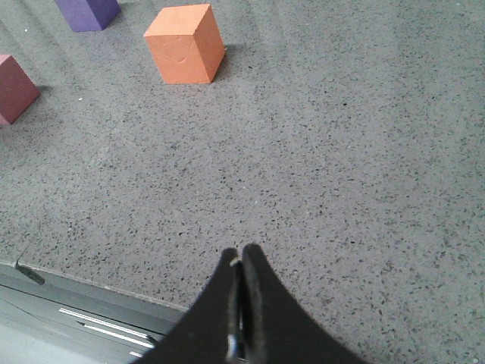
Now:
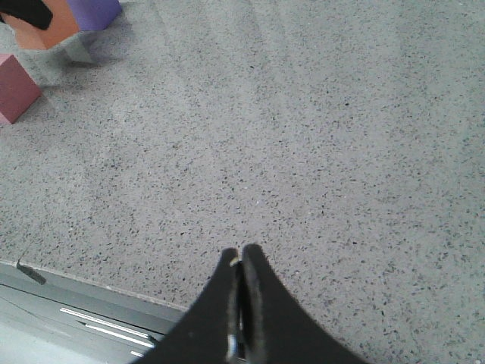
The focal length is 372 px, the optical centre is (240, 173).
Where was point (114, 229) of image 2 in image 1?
[113, 229]
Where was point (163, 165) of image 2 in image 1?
[161, 165]
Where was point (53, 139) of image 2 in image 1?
[52, 139]
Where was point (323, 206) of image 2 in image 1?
[321, 206]
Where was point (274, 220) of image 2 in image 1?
[272, 219]
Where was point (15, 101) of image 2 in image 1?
[14, 102]
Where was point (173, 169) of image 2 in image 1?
[171, 169]
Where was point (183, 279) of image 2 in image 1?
[182, 279]
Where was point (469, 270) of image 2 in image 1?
[466, 269]
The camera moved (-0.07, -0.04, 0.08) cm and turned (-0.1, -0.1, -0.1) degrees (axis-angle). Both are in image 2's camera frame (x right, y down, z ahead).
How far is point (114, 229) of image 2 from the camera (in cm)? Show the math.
In image 1: (113, 229)
Lens distortion: small
With the camera's turn undone = (113, 229) rotated by (0.1, 0.1, 0.1) degrees = (114, 228)
Shift in y = 228 - 229 = -1 px, too small to triangulate
Depth by eye ~ 31.6 cm
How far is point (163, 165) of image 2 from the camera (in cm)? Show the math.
In image 1: (161, 165)
Lens distortion: small
With the camera's turn undone = (161, 165) rotated by (0.1, 0.1, 0.1) degrees = (162, 164)
Shift in x = 162 - 163 = -1 px, too small to triangulate
Depth by eye ~ 35.2 cm
